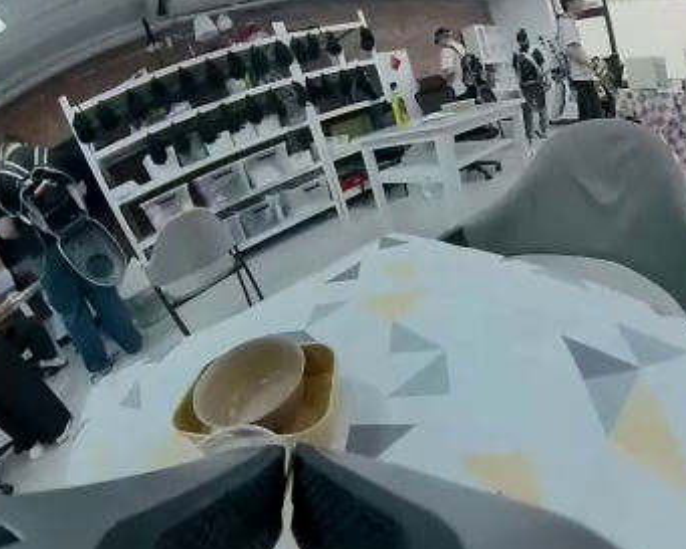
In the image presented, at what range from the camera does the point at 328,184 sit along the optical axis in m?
2.975

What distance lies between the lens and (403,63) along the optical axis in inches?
124.51

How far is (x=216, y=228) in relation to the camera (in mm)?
1332

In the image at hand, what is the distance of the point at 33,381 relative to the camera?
120.0 centimetres

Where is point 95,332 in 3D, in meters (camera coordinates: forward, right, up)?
(1.717, -1.759, -0.400)

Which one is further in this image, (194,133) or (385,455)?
(194,133)

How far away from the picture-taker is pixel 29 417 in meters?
1.154

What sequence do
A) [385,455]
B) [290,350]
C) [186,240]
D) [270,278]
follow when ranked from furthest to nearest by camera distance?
[270,278] → [186,240] → [290,350] → [385,455]

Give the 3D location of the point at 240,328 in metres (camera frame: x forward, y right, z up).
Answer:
(0.465, -0.165, -0.087)

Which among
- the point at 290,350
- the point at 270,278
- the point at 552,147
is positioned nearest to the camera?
the point at 290,350

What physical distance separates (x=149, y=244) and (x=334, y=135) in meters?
2.079

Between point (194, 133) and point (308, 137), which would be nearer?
point (194, 133)

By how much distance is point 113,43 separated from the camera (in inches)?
80.70

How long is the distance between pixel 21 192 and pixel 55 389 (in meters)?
1.718

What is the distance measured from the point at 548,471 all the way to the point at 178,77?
3047 millimetres

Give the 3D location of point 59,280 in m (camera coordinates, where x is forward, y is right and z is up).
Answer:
(1.453, -1.805, -0.007)

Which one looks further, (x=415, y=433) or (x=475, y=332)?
(x=475, y=332)

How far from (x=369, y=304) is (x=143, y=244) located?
2618mm

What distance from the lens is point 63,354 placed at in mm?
2189

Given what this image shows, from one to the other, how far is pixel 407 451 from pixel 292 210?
288.3cm

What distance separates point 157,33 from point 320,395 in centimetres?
362.6

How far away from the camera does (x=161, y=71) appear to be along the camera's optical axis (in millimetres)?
2000

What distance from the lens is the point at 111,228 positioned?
226.2 cm
